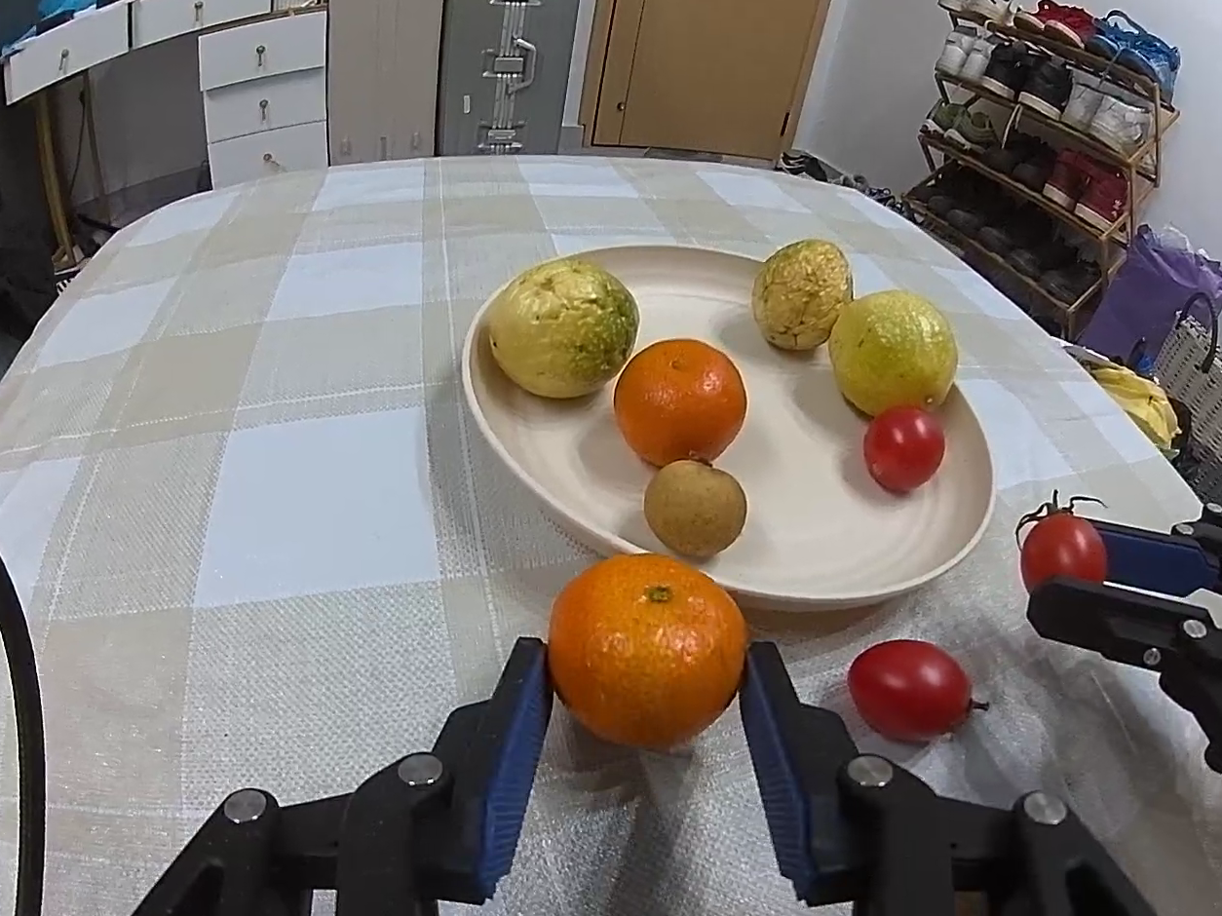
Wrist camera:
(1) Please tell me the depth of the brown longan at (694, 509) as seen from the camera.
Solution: About 15.6 cm.
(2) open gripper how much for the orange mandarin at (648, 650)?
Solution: About 3.9 cm.
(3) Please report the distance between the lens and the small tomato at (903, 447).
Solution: About 19.4 cm.
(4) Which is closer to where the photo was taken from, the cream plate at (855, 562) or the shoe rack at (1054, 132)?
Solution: The cream plate.
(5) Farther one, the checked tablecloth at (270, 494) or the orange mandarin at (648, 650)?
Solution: The checked tablecloth.
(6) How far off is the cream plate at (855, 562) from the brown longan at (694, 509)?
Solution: About 6.2 cm.
